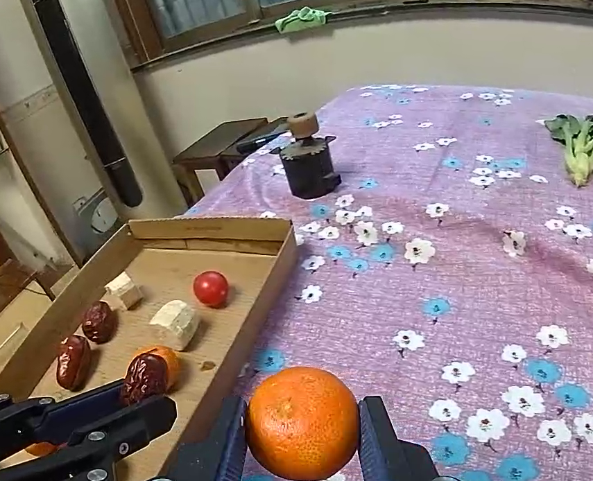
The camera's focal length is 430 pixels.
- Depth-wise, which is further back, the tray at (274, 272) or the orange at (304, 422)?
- The tray lies farther out.
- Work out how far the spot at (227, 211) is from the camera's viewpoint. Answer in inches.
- Depth: 19.3 in.
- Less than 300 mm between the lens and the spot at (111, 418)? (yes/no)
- Yes
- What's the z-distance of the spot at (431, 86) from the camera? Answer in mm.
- 729 mm, roughly.
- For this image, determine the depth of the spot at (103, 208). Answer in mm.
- The depth is 2208 mm.
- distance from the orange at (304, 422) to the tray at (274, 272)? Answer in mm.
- It comes to 242 mm.
